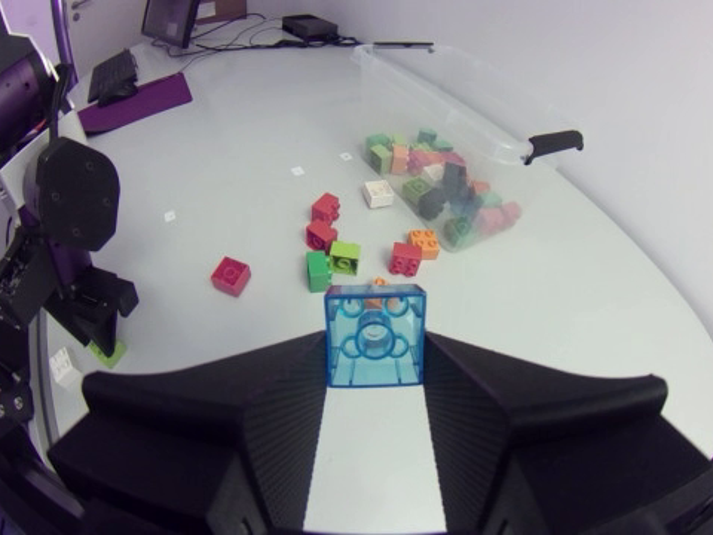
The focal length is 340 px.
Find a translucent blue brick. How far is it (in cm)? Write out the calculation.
Pixel: (381, 335)
Edges: (374, 285), (377, 386)
Size in the image = sqrt((377 - 374)^2 + (386 - 285)^2) = 101 px
Actual size: about 3.2 cm
Depth = focal length * actual size / size in the image = 340 * 3.2 / 101 = 10.8 cm
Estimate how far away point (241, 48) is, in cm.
86.8
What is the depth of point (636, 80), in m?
0.398
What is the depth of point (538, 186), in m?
0.384
